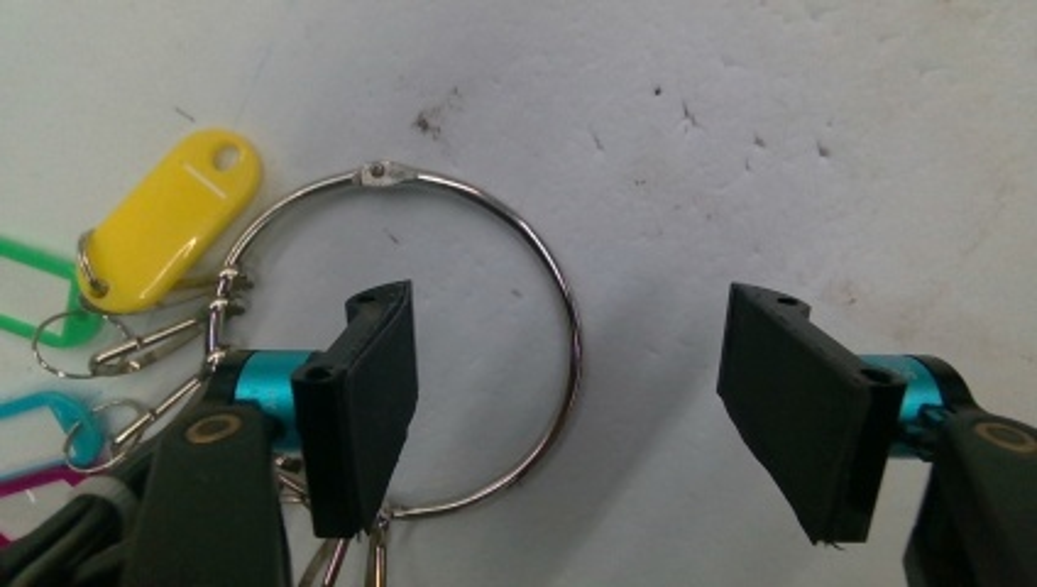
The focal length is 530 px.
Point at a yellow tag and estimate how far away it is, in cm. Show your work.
Location: (150, 240)
Edges: (90, 303), (246, 141)
Size in the image = sqrt((246 - 90)**2 + (303 - 141)**2) = 225 px
True size ~ 4.9 cm
Depth = focal length * true size / size in the image = 530 * 4.9 / 225 = 11.5 cm
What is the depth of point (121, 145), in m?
0.125
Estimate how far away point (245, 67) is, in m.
0.121
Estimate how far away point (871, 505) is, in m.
0.067
